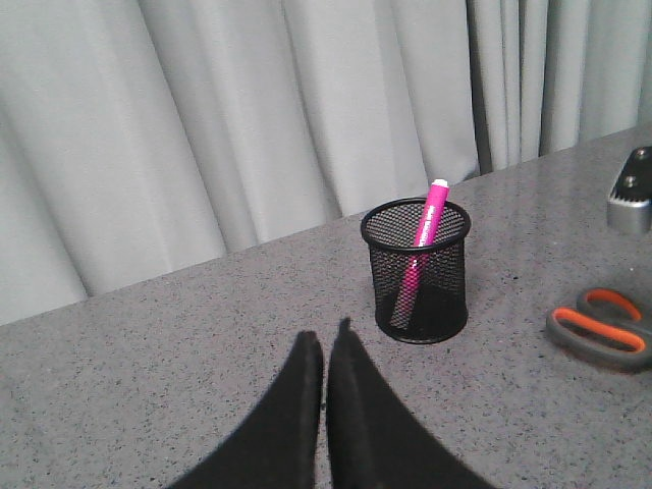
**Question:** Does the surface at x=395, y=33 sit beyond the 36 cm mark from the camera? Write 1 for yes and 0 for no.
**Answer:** 1

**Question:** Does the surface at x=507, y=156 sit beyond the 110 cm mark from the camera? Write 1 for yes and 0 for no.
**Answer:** 0

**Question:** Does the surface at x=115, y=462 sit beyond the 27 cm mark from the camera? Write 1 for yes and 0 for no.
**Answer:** 1

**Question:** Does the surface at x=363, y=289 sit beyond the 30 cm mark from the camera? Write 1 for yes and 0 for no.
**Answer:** 1

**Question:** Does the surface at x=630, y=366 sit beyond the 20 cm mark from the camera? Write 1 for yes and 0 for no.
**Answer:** 1

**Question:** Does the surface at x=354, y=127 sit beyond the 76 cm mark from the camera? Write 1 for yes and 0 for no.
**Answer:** 0

